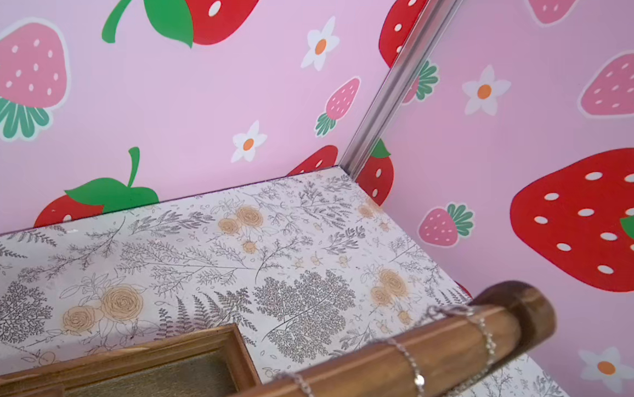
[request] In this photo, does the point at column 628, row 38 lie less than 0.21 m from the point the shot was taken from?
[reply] No
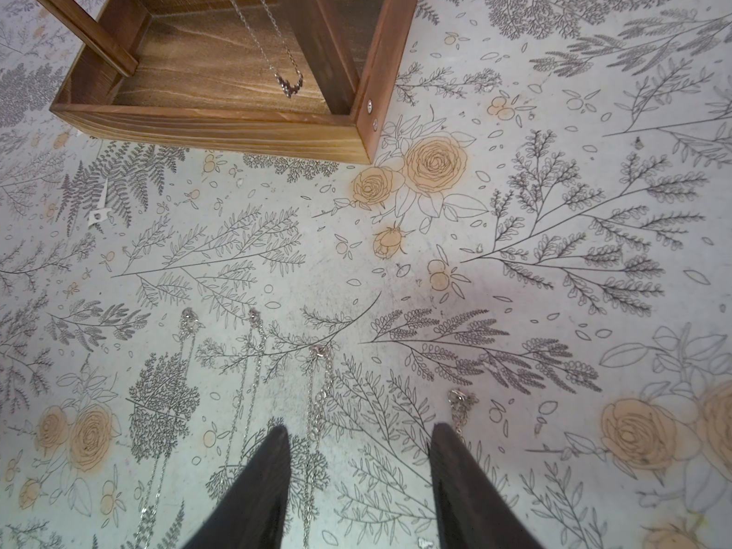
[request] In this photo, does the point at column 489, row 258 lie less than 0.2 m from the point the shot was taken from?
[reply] Yes
